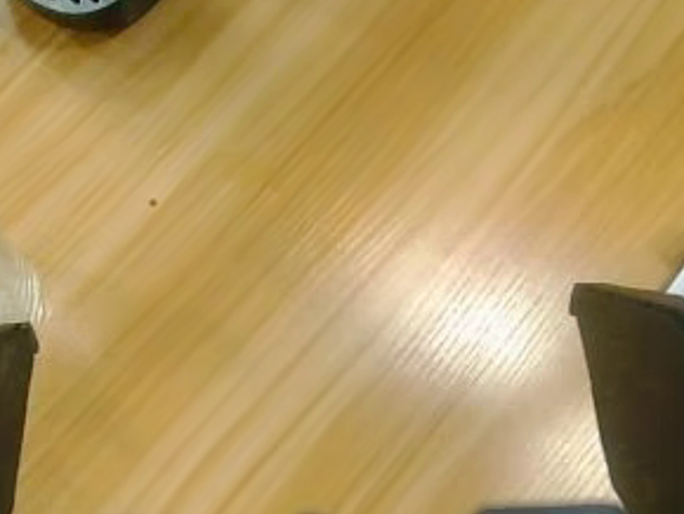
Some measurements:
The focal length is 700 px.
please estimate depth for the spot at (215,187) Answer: 0.343m
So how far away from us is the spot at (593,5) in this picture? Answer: 0.399m
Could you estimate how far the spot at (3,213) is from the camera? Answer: 0.327m
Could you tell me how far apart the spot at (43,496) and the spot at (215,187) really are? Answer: 0.163m
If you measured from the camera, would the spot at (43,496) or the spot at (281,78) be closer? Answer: the spot at (43,496)
